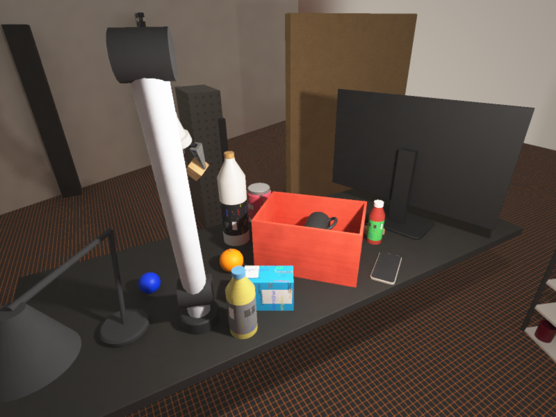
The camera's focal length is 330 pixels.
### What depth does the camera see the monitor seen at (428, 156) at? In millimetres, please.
1075 mm.

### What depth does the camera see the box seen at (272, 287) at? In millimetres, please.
817 mm.

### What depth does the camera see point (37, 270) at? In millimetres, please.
2206 mm.

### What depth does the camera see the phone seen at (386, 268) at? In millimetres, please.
983 mm.

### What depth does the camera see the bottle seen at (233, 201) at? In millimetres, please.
1041 mm.

